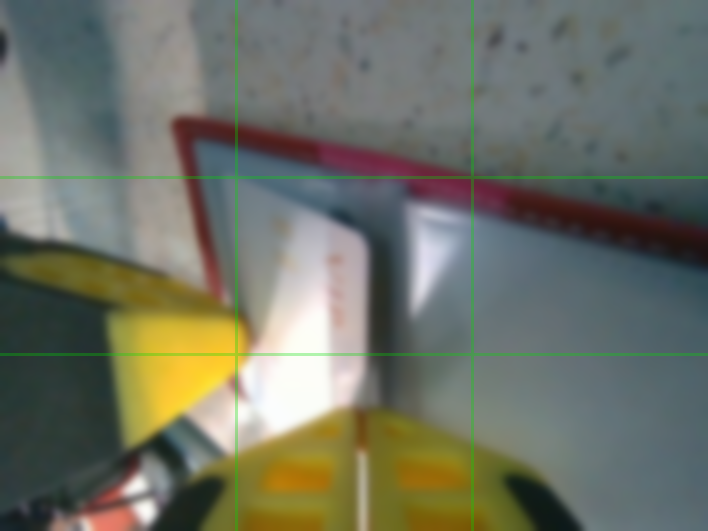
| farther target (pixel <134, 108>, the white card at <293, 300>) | pixel <134, 108> |
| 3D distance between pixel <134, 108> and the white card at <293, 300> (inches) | 3.9 |
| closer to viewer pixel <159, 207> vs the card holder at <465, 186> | card holder at <465, 186> |
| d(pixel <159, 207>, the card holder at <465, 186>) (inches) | 5.3 |
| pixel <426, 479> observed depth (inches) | 2.8 |
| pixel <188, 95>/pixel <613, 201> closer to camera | pixel <613, 201> |
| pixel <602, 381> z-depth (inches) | 2.7 |
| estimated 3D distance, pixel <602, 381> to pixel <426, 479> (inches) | 1.3 |
